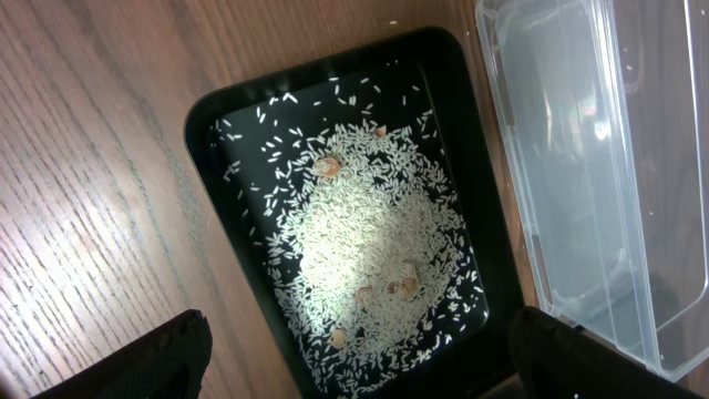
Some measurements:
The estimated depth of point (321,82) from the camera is 26 cm.
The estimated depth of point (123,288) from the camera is 24 cm.
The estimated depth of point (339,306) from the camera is 28 cm.
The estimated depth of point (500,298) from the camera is 32 cm.
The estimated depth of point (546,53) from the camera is 31 cm.
